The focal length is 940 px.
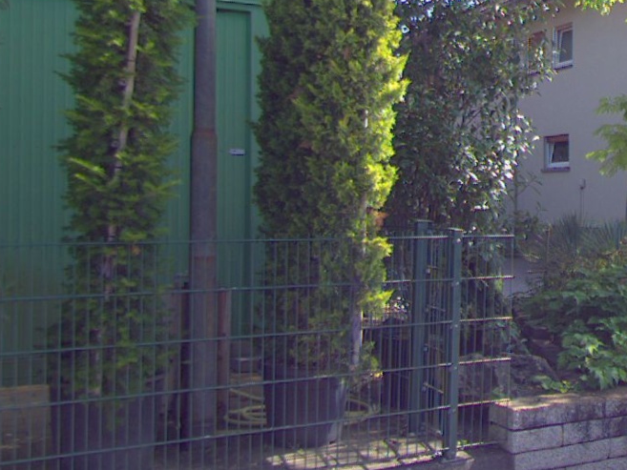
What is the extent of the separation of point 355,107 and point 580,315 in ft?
8.36

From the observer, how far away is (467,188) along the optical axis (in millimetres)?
5616

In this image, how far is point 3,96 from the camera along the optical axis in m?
6.80

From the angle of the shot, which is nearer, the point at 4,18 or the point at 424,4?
the point at 424,4

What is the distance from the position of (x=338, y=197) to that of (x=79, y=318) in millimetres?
1198

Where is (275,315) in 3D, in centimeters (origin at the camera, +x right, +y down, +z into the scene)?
(-18, 39, 501)

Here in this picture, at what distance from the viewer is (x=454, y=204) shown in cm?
568

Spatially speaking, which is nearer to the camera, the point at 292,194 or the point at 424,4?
the point at 292,194

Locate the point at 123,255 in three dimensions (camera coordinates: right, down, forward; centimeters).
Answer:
(-75, 8, 417)

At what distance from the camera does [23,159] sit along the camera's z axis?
6848 mm

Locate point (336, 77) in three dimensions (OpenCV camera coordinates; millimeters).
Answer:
(113, -694, 4372)

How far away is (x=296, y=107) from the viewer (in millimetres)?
4411

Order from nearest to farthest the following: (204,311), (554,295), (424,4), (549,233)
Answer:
(204,311), (424,4), (554,295), (549,233)

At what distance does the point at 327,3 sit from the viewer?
4.28m

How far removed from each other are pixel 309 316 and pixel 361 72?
112 cm

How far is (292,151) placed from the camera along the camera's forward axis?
4.88 m

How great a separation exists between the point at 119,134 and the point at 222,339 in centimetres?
335

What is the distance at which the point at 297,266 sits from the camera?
4799 mm

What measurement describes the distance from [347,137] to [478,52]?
1667 millimetres

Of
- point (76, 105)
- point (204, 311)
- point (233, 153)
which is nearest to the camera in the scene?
point (76, 105)

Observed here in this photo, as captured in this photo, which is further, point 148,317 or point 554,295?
point 554,295

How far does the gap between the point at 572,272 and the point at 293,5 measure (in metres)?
3.17

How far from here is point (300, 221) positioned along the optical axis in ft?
15.4
